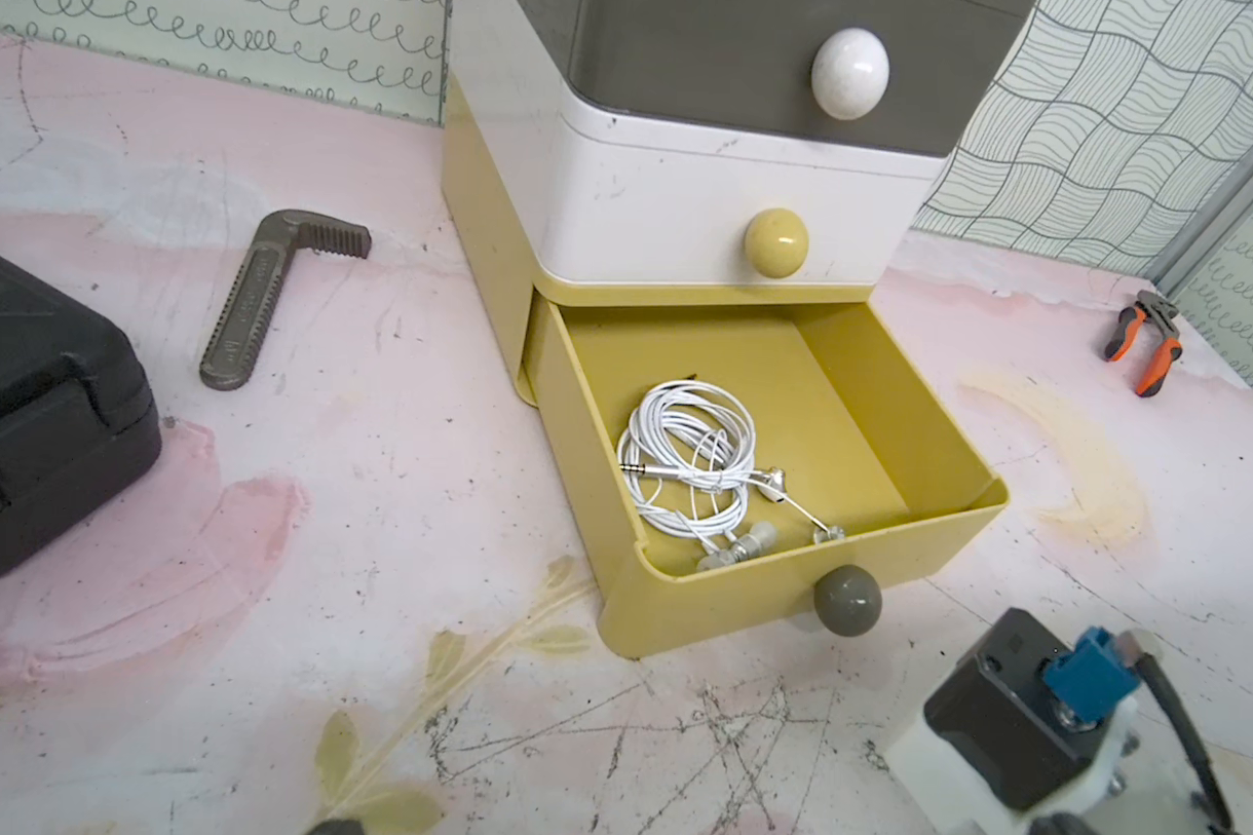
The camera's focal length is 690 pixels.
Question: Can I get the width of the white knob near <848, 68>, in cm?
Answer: Close to 2.8 centimetres.

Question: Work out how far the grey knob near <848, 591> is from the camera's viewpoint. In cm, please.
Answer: Around 29.1 centimetres.

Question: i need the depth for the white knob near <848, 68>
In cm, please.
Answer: It's about 25.3 centimetres away.

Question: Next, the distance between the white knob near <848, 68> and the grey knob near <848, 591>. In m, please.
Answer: 0.190 metres

